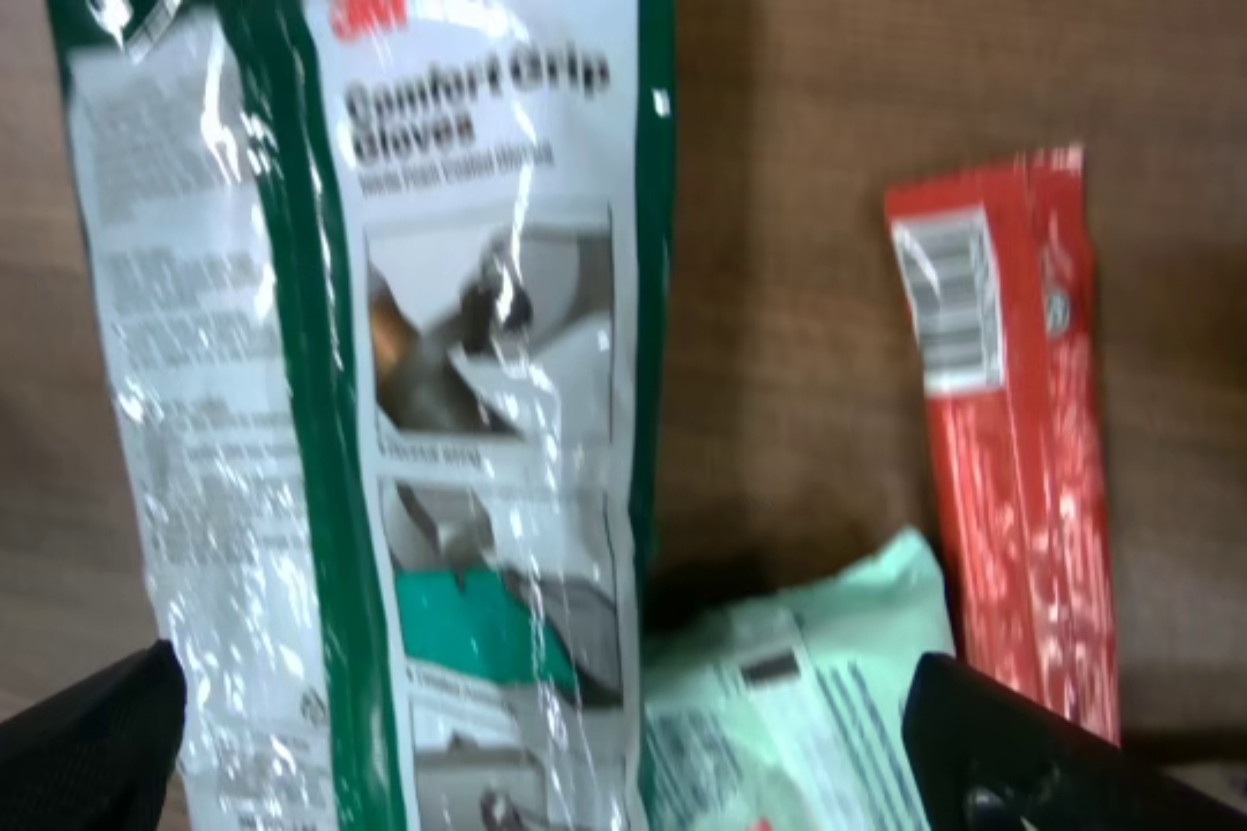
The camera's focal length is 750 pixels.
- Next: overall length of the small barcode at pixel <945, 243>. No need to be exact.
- 3 cm.
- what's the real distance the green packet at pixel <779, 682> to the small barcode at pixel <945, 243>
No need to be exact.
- 9 cm.
